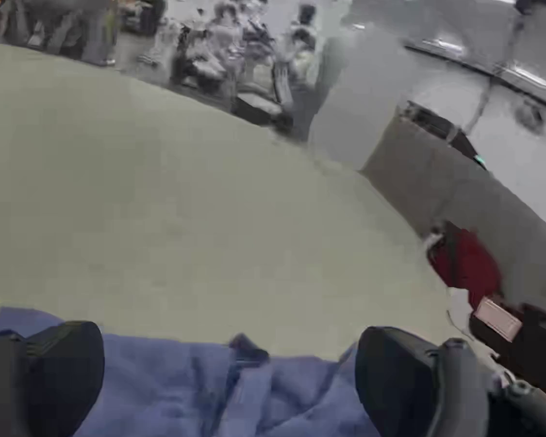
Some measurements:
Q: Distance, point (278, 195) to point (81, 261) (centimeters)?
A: around 47.0 centimeters
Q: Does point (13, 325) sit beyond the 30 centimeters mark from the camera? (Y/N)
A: N
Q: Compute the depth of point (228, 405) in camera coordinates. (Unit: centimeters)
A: around 18.8 centimeters
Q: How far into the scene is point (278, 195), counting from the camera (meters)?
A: around 0.637 meters
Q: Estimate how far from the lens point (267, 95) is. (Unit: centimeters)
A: around 318.3 centimeters
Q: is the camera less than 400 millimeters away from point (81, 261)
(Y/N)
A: Y
